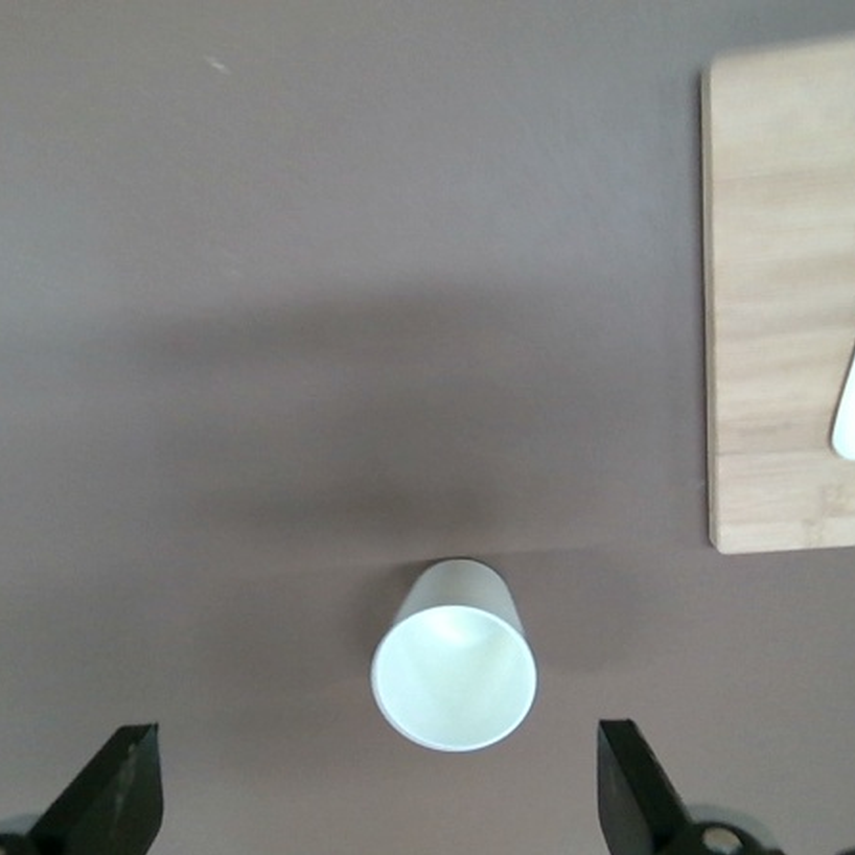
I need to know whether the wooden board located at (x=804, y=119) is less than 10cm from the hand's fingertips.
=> Nope
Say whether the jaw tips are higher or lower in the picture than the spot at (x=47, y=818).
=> Higher
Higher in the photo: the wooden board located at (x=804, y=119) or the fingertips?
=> The wooden board located at (x=804, y=119)
